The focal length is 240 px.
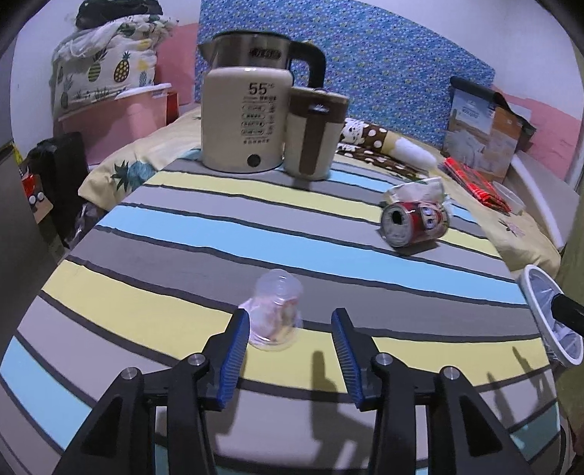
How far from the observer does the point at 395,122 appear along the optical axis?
1.25 m

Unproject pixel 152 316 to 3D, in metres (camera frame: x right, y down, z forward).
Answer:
(-0.099, 0.054, 0.139)

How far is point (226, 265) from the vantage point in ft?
0.62

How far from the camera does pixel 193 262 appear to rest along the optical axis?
185 millimetres

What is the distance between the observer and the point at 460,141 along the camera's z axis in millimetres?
1050

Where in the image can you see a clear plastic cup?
(277,310)

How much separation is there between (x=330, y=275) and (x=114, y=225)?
0.763 feet

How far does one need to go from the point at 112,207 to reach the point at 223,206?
0.52 meters

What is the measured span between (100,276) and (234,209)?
158 mm

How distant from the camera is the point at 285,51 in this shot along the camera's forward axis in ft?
0.87

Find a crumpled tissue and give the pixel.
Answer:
(417, 190)

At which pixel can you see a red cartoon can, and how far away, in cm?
[415, 222], 22.1 cm

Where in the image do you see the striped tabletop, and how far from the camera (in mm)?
(218, 230), 224 mm

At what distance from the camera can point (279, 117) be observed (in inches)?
12.10

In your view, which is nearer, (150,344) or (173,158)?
(150,344)

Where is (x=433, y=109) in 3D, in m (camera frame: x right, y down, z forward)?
(0.895, -0.839, 1.145)

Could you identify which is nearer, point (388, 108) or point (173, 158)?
point (173, 158)

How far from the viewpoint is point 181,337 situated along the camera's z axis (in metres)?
0.13

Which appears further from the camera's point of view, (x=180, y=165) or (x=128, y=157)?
(x=128, y=157)

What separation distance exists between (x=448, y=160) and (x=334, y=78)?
0.78 meters

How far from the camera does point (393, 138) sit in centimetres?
67.4
